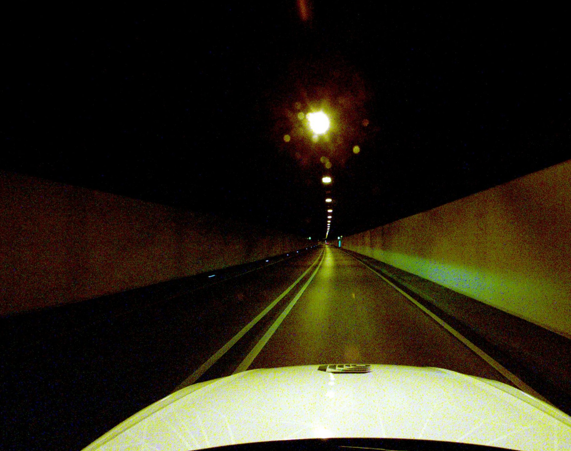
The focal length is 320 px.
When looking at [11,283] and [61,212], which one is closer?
[11,283]

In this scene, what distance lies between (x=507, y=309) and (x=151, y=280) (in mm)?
10463

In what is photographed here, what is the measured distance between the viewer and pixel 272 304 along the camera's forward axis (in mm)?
8090

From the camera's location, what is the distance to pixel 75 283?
846 centimetres

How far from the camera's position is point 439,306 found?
6.81 metres

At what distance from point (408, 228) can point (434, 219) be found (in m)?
4.03

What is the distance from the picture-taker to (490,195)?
6.52 m

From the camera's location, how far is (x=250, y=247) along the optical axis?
23.9m

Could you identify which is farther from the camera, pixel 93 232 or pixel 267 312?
pixel 93 232

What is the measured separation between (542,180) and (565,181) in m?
0.56

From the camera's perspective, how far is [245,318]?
22.0 ft

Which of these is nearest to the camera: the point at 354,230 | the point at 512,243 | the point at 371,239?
the point at 512,243

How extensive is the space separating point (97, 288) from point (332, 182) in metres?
12.4

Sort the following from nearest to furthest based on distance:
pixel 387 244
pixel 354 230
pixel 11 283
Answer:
pixel 11 283, pixel 387 244, pixel 354 230

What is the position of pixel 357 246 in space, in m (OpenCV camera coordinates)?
(10.33, 2.95, 44.10)

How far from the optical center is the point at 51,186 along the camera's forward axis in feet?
25.9

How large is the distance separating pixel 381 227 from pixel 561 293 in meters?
19.5

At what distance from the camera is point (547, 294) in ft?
14.7

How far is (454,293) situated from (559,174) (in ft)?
14.3

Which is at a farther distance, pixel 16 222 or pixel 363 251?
pixel 363 251

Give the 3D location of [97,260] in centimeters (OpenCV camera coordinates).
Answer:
(-464, 91, 917)

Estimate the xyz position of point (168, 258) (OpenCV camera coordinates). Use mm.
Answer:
(-4086, 1223, 12620)

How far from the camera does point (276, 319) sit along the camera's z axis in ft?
21.1
